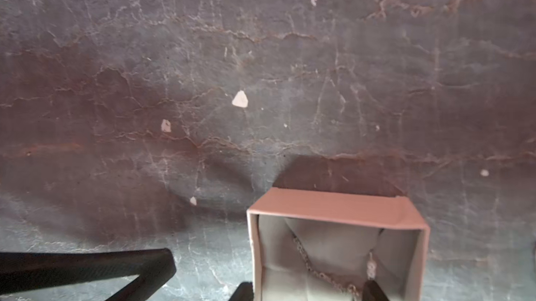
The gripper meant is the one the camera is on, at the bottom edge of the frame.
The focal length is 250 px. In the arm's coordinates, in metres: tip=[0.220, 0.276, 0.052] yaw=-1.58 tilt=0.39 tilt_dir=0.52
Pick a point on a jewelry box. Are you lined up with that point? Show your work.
Jewelry box: at (336, 204)
Going straight down, the gripper lands at: (313, 272)
Error right in the picture ~ 0.009 m
Error up in the picture ~ 0.027 m
Picture right, in the arm's axes = (cos(yaw), sin(yaw)) = (cos(-1.58), sin(-1.58)) = (-0.009, -1.000)
Picture up, in the arm's axes = (-sin(yaw), cos(yaw)) = (1.000, -0.009)
Move = error right * picture right + error up * picture up = 0.009 * (-0.009, -1.000) + 0.027 * (1.000, -0.009) = (0.027, -0.009) m
New position = tip + move = (0.220, 0.276) + (0.027, -0.009) = (0.247, 0.267) m
Length of the move = sqrt(0.027**2 + (-0.009)**2) = 0.028 m
Lined up (within 0.02 m)? 0.028 >= 0.02, so no
